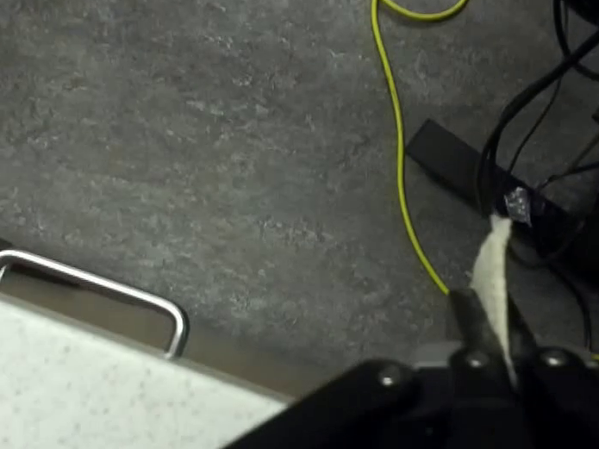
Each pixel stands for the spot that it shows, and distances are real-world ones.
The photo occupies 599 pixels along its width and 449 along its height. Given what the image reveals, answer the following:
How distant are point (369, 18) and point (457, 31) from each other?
16.1 centimetres

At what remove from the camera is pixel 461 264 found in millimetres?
1036

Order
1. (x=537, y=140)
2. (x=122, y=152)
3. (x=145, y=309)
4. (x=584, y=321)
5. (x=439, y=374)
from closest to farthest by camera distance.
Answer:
(x=439, y=374) → (x=145, y=309) → (x=584, y=321) → (x=537, y=140) → (x=122, y=152)

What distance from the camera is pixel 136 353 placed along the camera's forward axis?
19.2 cm

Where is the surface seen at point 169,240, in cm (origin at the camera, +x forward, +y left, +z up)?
(111.9, 22.3, -2.8)

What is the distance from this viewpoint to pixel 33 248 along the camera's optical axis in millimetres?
1157

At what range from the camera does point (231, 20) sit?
1.192m

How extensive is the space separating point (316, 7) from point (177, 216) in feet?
1.495

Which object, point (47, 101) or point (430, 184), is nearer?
point (430, 184)

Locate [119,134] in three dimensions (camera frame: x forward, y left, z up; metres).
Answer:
(1.181, 0.321, 0.162)

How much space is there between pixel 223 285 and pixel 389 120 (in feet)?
1.327

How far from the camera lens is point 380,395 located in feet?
0.367

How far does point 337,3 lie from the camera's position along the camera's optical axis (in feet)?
3.837

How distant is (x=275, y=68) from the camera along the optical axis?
1.158m

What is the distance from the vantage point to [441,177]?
3.450ft

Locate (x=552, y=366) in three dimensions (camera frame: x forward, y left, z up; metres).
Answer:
(0.120, -0.050, -0.028)

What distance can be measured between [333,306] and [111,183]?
17.95 inches

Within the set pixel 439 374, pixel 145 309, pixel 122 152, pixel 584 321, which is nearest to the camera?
pixel 439 374

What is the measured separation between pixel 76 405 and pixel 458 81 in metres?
1.034

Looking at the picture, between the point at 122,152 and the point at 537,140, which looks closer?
the point at 537,140

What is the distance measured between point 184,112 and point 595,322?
0.795 m

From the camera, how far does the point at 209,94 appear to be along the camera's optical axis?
1.167 metres

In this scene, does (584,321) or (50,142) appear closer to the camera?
(584,321)
